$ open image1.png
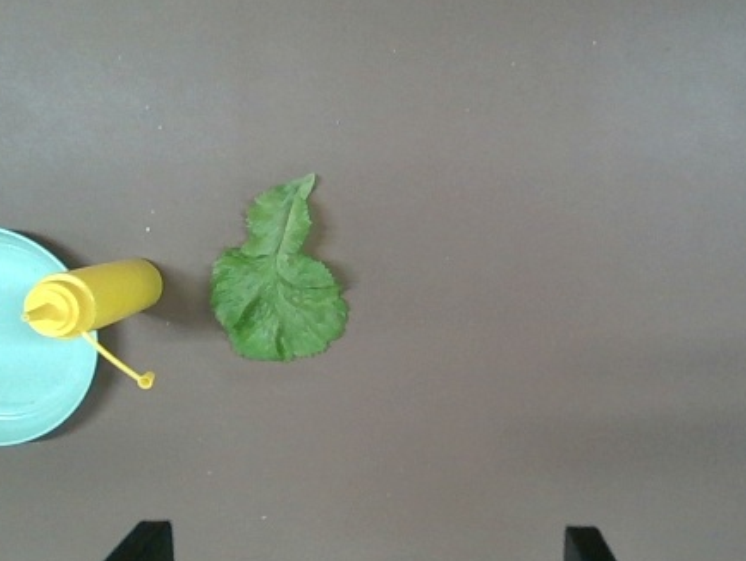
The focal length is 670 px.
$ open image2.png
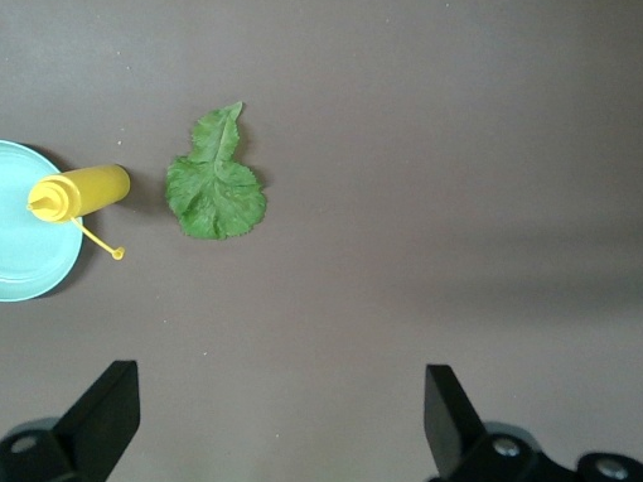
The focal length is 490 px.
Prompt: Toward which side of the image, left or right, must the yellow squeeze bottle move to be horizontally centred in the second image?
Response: right

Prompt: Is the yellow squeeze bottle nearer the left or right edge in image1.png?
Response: left

